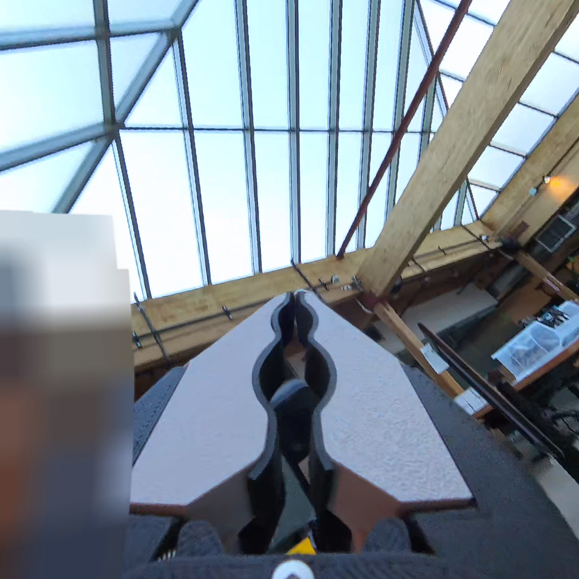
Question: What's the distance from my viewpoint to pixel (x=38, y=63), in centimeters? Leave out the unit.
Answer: 334.2

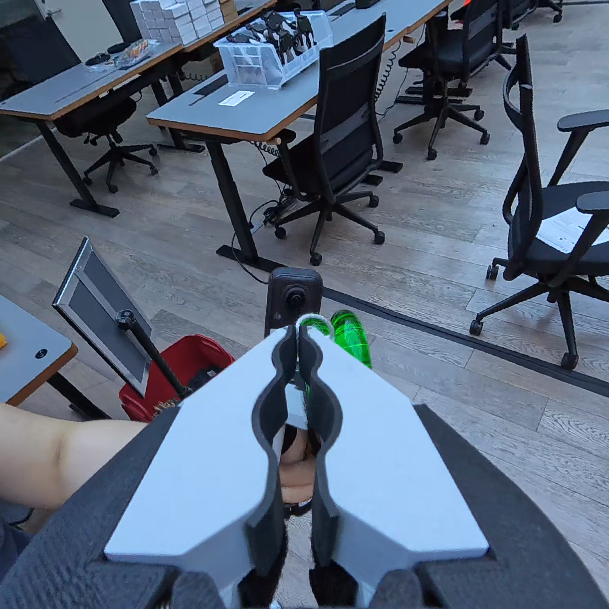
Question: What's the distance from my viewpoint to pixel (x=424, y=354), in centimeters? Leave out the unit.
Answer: 179.2

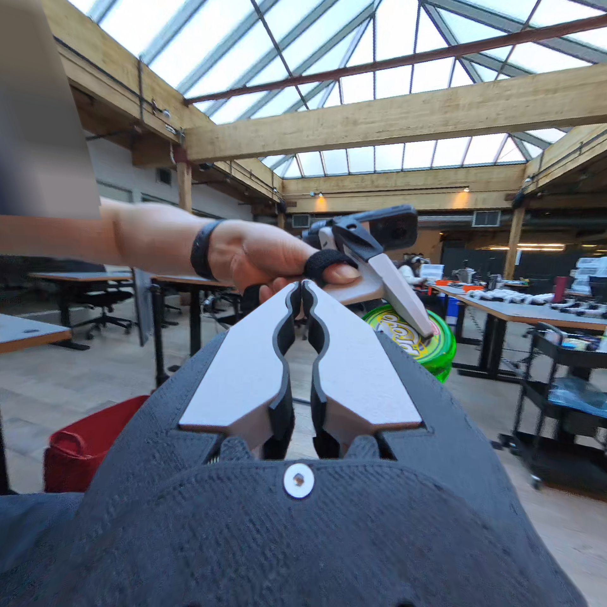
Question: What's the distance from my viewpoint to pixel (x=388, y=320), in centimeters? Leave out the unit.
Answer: 16.0

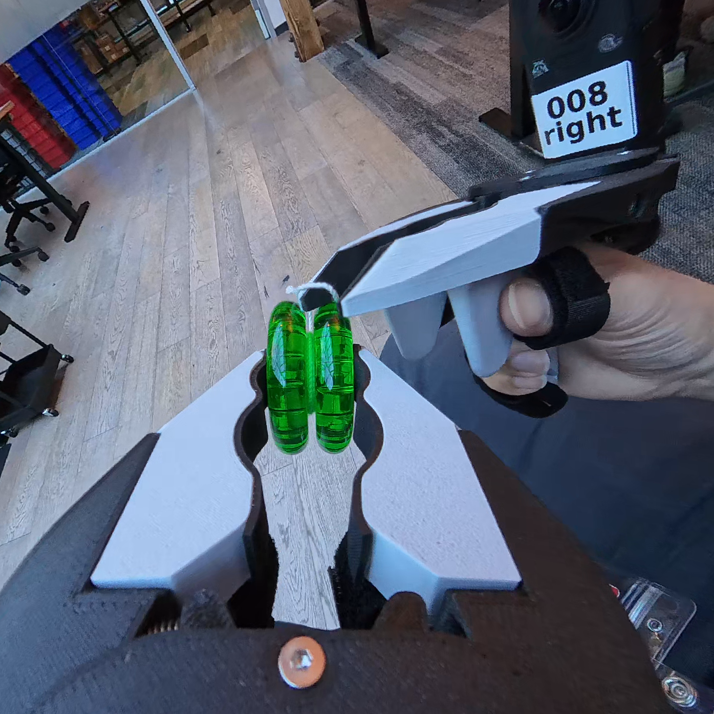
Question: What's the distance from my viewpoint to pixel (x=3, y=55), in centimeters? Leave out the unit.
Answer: 355.4

